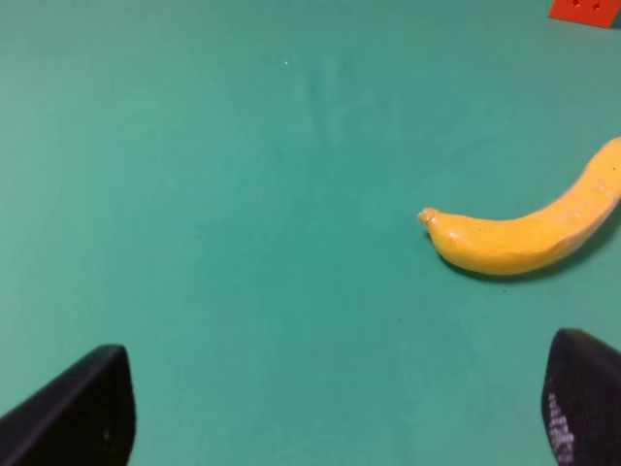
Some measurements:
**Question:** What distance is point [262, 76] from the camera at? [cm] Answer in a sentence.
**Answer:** Point [262, 76] sits about 49.1 cm away.

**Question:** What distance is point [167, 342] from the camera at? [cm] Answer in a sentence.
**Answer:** Point [167, 342] sits about 36.4 cm away.

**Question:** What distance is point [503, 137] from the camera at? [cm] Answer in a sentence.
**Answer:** Point [503, 137] sits about 46.2 cm away.

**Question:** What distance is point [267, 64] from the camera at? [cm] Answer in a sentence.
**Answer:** Point [267, 64] sits about 49.8 cm away.

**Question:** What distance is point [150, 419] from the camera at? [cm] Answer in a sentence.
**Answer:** Point [150, 419] sits about 33.9 cm away.

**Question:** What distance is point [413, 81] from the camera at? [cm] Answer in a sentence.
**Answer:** Point [413, 81] sits about 49.3 cm away.

